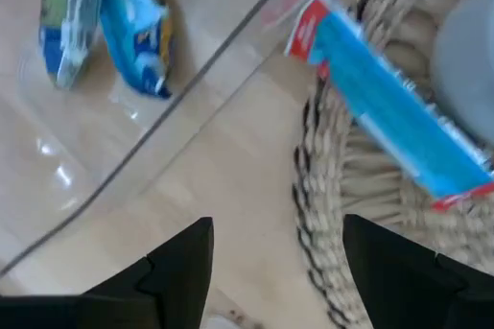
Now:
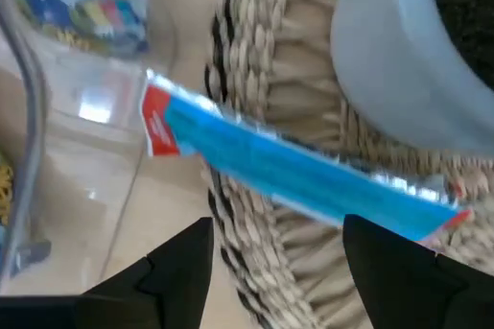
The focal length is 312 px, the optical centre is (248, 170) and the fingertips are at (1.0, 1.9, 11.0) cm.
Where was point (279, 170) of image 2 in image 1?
[377, 96]
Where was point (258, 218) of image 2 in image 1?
[335, 135]
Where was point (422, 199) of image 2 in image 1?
[471, 156]
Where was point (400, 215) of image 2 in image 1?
[449, 164]
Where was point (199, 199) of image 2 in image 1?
[296, 106]
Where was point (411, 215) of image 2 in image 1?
[453, 168]
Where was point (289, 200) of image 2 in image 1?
[373, 123]
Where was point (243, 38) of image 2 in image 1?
out of view
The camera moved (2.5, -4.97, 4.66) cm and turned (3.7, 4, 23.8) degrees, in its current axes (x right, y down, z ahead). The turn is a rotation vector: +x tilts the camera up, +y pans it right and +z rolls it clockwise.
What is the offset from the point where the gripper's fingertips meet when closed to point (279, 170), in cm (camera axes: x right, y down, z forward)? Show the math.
Same point in image 1: (377, 96)
Lens distortion: small
With the camera's turn undone = (377, 96) rotated by (-3.7, -4, -23.8) degrees = (316, 78)
Disparity in y = 78 - 170 = -92 px
Pixels from centre = 78 - 170 = -92 px
Depth = (focal length × move down - pixels from centre × move ahead) / disparity = (312 × (-4.97) - (-92) × 4.66) / (-92) = (-1550.64 - (-428.72)) / (-92) = -1121.92 / (-92) = 12.2 cm
Right of the camera = (x - centre x) × depth / focal length = (279 - 248) × 12.2 / 312 = 1.2 cm
Down from the camera = (y - centre y) × depth / focal length = (170 - 170) × 12.2 / 312 = 0.0 cm
Offset = (right, down, depth) - fingertips = (1.2, 0.0, 12.2) - (1.0, 1.9, 11.0) = (0.2, -1.9, 1.2) cm
Between the fingers? no
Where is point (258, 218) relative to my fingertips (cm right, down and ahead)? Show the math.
Same point in image 1: (335, 135)
Lens distortion: small
With the camera's turn undone = (335, 135) rotated by (-3.7, -4, -23.8) degrees = (295, 128)
Disparity in y = 128 - 218 = -90 px
Pixels from centre = 128 - 170 = -42 px
Depth = (focal length × move down - pixels from centre × move ahead) / disparity = (312 × (-4.97) - (-42) × 4.66) / (-90) = (-1550.64 - (-195.72)) / (-90) = -1354.92 / (-90) = 15.1 cm
Right of the camera = (x - centre x) × depth / focal length = (258 - 248) × 15.1 / 312 = 0.5 cm
Down from the camera = (y - centre y) × depth / focal length = (218 - 170) × 15.1 / 312 = 2.3 cm
Offset = (right, down, depth) - fingertips = (0.5, 2.3, 15.1) - (1.0, 1.9, 11.0) = (-0.5, 0.4, 4.1) cm
Between the fingers? no
